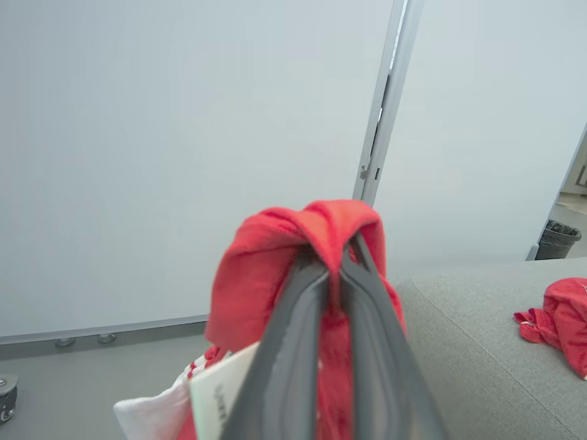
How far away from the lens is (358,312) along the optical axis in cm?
7.0

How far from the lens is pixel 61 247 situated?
630mm

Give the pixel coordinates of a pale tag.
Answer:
(218, 392)

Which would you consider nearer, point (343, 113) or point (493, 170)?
point (343, 113)

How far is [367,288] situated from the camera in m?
0.07

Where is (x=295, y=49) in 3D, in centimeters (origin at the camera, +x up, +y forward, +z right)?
(36.0, 61.8, 0.4)

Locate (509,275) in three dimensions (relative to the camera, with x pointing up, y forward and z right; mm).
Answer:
(-121, 599, 467)

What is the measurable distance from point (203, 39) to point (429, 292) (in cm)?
64.3

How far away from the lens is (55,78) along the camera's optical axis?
519 mm

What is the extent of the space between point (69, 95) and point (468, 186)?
3.481 ft

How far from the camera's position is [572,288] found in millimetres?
417

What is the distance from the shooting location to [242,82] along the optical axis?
61.4 centimetres

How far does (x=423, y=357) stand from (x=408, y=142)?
22.13 inches

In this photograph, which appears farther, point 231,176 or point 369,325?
point 231,176

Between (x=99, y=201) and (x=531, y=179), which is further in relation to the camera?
(x=531, y=179)

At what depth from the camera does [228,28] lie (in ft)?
1.86

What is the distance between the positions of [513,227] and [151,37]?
1.31 m

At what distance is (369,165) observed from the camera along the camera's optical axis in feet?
2.65
